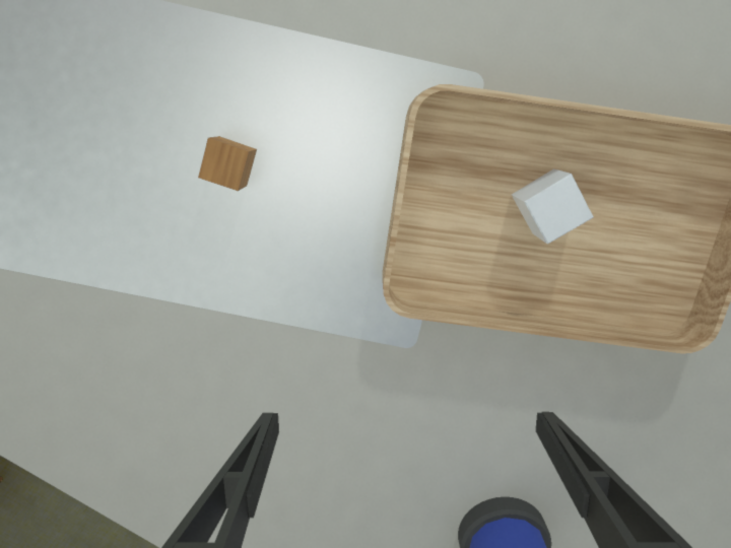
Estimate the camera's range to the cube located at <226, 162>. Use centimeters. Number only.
38.9

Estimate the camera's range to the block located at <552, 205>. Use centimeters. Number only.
38.7

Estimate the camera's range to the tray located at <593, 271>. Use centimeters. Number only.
44.2

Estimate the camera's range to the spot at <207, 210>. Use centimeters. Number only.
43.1

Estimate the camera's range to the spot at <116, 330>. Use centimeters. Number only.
46.4

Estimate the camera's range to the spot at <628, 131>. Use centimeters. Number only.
40.8

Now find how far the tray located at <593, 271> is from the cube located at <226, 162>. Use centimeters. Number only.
31.6

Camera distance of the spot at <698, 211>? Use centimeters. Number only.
42.6

